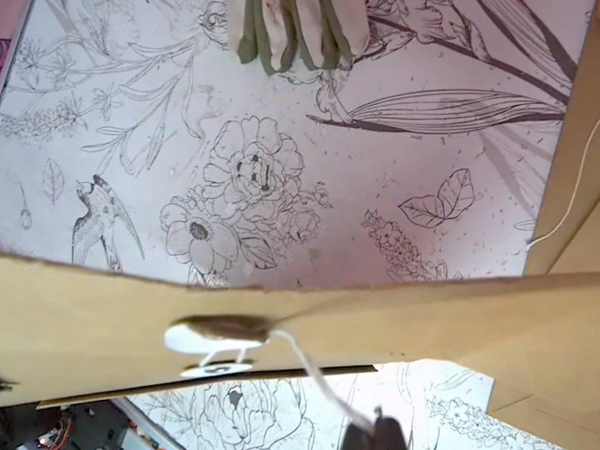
From the camera, how far is point (270, 217) in centimeters? Answer: 47.3
Are the camera and point (16, 357) separated by more than 20 cm? Return a boolean. Answer: false
Give the depth of point (326, 68) relative to the camera. (in centimeters) Answer: 43.3
Work out how far point (418, 244) is from the camera's viewpoint. (in centimeters) Answer: 40.9
Which is closer: point (348, 133), point (239, 446)? Answer: point (348, 133)
